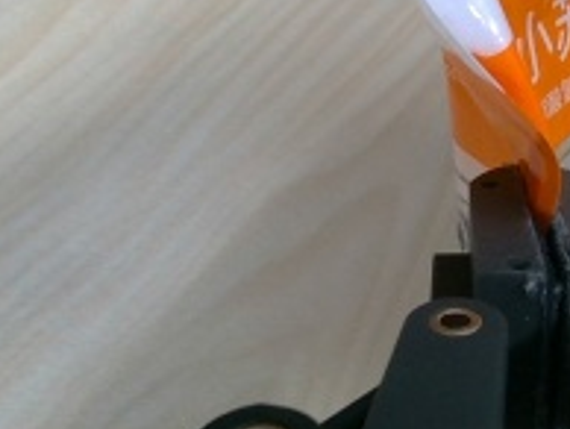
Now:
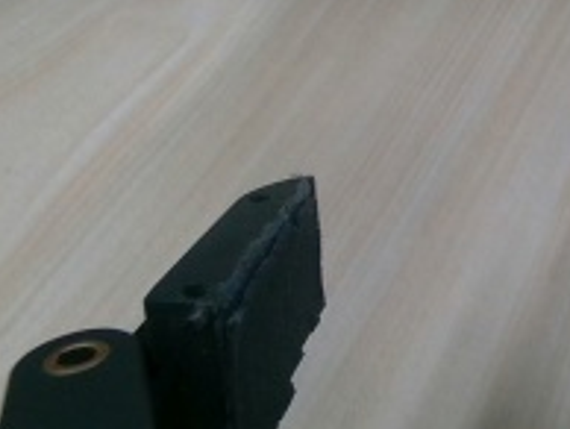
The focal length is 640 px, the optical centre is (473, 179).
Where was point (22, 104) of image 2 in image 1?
out of view
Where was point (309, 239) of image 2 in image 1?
on the gripper
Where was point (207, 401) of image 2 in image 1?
on the gripper
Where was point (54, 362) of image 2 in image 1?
on the gripper
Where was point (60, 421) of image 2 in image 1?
on the gripper
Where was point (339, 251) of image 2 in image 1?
out of view
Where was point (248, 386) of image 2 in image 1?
on the gripper
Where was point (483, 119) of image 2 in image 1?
out of view
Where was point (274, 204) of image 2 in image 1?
on the gripper
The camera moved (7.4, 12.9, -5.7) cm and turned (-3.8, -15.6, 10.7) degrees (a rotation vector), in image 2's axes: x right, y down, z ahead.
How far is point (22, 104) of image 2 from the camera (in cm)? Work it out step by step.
Same point in image 1: out of view, so can't triangulate
Depth ≈ 17.8 cm
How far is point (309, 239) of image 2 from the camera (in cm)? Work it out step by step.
Same point in image 1: it moves with the camera, so can't triangulate
Depth ≈ 9.2 cm
